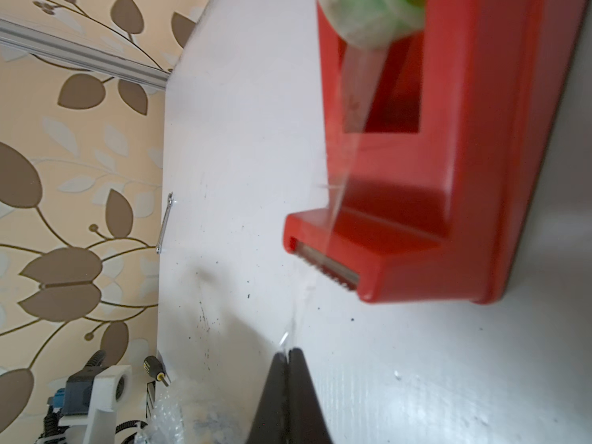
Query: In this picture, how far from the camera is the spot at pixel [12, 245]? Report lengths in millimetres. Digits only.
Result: 519
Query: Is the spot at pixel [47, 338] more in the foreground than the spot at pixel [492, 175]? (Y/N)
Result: N.
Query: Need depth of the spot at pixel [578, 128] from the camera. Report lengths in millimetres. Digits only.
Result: 88
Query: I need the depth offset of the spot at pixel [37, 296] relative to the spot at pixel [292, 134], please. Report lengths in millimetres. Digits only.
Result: 348
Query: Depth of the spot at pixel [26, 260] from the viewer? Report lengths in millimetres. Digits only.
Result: 534
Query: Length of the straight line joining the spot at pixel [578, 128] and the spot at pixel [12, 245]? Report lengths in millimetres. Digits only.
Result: 804
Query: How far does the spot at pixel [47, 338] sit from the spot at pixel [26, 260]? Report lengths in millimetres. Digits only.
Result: 168
